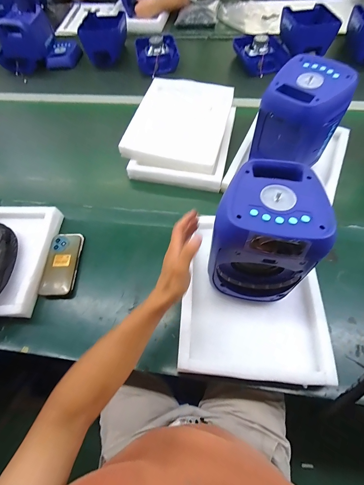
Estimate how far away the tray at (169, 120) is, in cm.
77.2
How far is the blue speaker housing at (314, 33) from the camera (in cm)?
104.2
